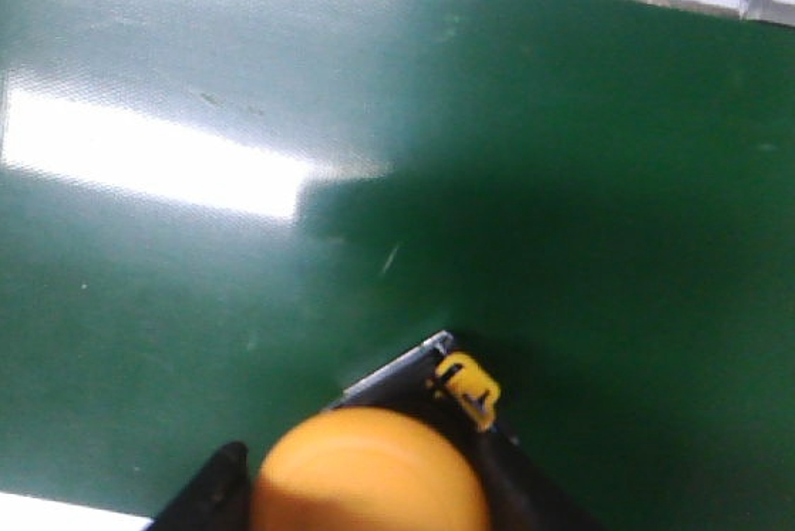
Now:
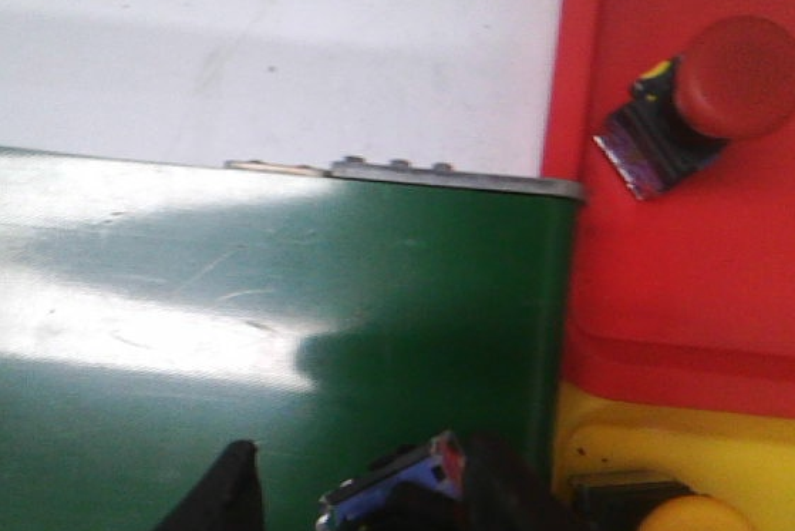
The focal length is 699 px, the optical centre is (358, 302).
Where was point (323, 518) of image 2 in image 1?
moved
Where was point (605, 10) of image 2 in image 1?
out of view
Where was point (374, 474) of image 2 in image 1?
moved
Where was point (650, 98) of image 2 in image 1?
out of view
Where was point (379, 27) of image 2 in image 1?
out of view
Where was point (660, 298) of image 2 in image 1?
out of view
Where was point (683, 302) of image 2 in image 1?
out of view
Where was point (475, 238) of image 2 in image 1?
out of view
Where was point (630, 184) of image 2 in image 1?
out of view
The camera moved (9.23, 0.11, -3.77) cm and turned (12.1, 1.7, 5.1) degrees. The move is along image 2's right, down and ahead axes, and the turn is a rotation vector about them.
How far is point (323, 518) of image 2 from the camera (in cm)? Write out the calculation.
Match in image 1: it moved, so can't triangulate
Estimated depth ≈ 13.4 cm
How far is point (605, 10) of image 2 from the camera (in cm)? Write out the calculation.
Match in image 1: out of view, so can't triangulate
Estimated depth ≈ 28.8 cm
